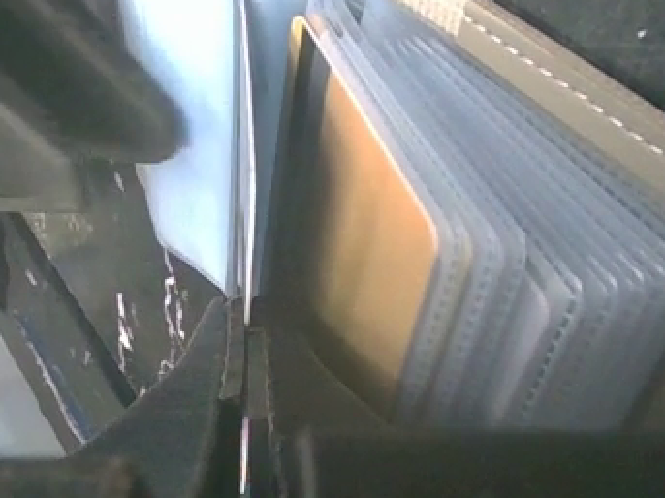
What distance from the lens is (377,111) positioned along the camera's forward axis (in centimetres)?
10.9

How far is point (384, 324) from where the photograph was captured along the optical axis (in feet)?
0.353

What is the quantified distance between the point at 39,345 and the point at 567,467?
45.0cm

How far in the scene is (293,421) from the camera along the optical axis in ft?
0.290

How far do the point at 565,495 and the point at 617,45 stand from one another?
0.082 meters

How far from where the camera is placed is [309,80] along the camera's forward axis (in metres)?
0.123

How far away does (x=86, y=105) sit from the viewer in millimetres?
174

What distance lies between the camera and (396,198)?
0.102 metres

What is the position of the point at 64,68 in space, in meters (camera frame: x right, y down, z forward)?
(-0.058, -0.039, 0.177)

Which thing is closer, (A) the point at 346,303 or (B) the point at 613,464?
(B) the point at 613,464

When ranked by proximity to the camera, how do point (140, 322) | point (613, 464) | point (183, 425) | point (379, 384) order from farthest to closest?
point (140, 322) → point (379, 384) → point (183, 425) → point (613, 464)

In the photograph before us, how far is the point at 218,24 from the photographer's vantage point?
0.480 ft

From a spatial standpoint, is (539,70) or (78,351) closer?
(539,70)

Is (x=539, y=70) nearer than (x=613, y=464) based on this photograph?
No

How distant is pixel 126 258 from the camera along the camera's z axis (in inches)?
11.08

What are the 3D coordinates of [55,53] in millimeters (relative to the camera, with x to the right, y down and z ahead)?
(-61, -43, 178)

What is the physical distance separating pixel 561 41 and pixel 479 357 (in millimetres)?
42

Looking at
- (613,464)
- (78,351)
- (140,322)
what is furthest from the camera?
(78,351)

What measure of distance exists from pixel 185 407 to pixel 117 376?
0.266 meters

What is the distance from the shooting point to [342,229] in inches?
4.60

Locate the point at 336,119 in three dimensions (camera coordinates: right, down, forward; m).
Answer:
(0.000, -0.018, 0.115)

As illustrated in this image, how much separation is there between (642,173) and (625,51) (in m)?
0.015

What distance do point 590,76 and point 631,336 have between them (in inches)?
1.27
